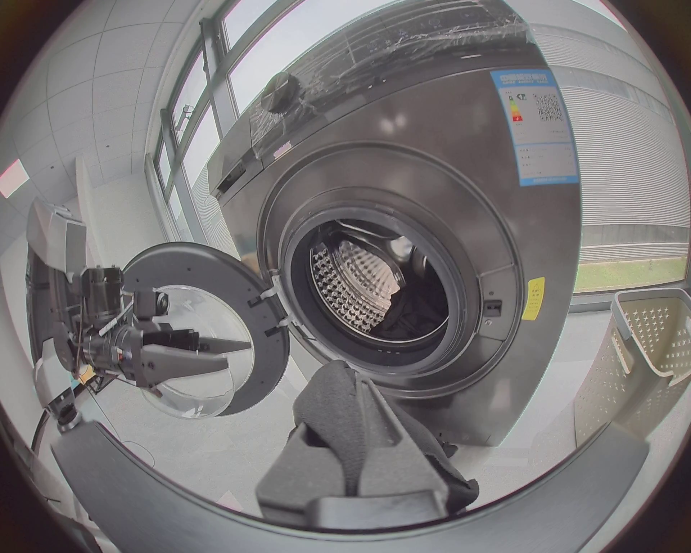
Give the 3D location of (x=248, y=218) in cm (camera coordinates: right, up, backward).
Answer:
(-19.3, 11.4, -33.6)

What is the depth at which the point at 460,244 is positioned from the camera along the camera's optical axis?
0.19 m

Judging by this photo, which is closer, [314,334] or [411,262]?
[314,334]

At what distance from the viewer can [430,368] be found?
28.2cm

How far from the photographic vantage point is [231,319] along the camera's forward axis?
0.35 m

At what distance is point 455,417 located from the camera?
0.985 feet

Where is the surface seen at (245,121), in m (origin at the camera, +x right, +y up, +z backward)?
(-0.167, 0.259, -0.232)

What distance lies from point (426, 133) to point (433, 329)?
0.36m

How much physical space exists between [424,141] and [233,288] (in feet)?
1.28

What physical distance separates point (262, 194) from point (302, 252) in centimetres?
12.9

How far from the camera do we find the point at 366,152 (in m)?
0.18

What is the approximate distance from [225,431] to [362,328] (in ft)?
2.50

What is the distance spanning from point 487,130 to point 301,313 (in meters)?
0.41

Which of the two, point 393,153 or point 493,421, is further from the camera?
point 493,421

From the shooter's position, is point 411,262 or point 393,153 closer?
point 393,153

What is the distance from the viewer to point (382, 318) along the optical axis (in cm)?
53.2

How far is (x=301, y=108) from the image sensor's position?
177 mm

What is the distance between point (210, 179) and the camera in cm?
34.0

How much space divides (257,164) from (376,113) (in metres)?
0.20

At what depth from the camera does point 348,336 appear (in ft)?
1.42

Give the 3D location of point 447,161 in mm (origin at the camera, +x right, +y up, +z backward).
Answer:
(98, 109, -148)

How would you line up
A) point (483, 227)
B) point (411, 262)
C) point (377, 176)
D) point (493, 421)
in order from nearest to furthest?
point (483, 227) → point (377, 176) → point (493, 421) → point (411, 262)

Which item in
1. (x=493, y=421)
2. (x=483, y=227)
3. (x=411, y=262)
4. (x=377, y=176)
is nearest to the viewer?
(x=483, y=227)
